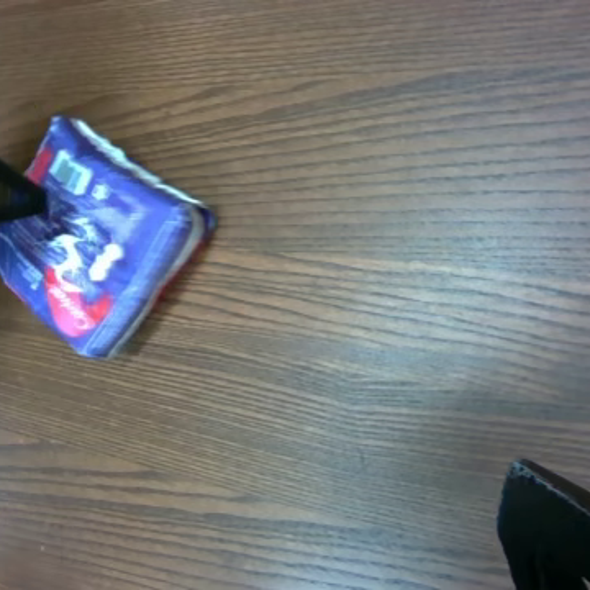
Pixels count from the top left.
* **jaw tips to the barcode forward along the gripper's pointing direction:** 29 centimeters
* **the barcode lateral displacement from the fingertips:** left by 12 centimeters
